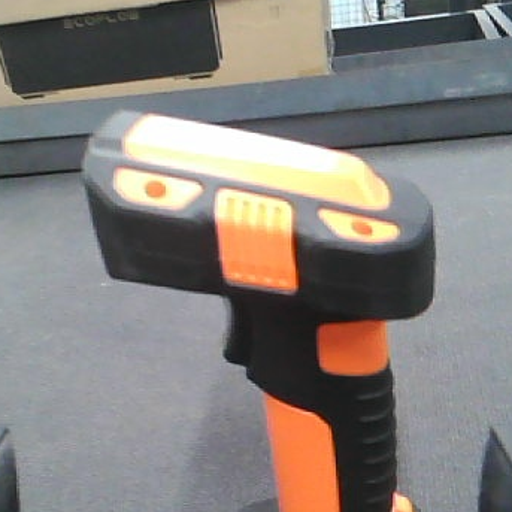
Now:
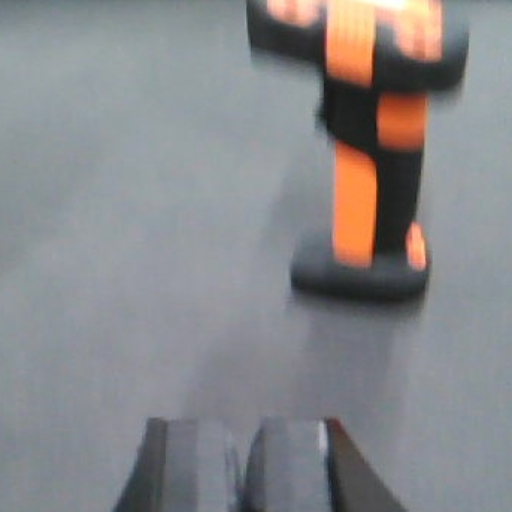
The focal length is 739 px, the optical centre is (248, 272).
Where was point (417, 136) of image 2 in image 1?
[382, 375]
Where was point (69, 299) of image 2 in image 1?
out of view
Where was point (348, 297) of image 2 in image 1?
out of view
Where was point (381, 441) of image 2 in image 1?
out of view
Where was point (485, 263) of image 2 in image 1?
hidden
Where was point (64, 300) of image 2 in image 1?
out of view
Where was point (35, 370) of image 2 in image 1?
out of view
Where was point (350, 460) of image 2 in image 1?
on the gripper
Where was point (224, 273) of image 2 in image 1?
out of view
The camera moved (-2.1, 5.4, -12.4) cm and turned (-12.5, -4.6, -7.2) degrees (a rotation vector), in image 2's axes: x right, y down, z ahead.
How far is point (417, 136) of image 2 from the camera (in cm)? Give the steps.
In image 1: (382, 375)
Lens distortion: small
Without the rotation = (382, 375) rotated by (12.5, 4.6, 7.2) degrees = (439, 234)
Disparity in y = 234 − 136 = 98 px
Pixels from centre = 234 − 272 = -38 px
Depth = (focal length × move down − pixels from centre × move ahead) ÷ disparity = (739 × 5.4 − (-38) × (-12.4)) ÷ 98 = (3990.6 − 471.2) ÷ 98 = 3519.4 ÷ 98 = 35.9 cm
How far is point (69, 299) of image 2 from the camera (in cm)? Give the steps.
In image 1: out of view, so can't triangulate
Estimated depth ≈ 44.2 cm
